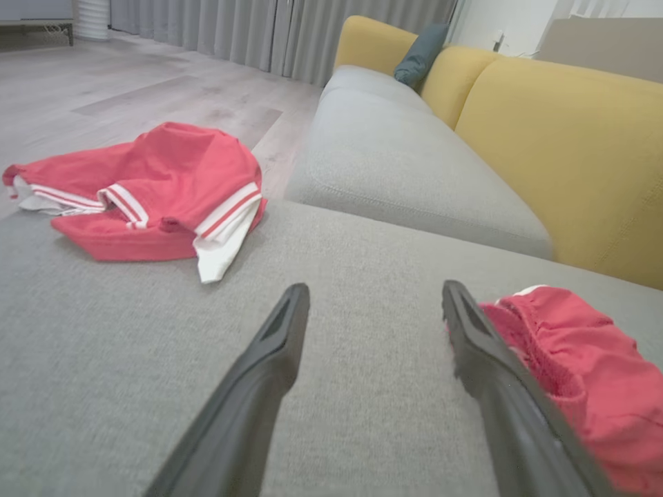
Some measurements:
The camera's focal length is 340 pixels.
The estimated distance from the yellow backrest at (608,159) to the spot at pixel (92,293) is 0.841 m.
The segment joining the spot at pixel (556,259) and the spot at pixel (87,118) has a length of 1.765 m.
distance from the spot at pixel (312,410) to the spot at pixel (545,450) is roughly 0.170 m
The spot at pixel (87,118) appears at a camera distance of 1.473 m.
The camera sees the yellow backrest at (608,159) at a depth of 0.617 m.
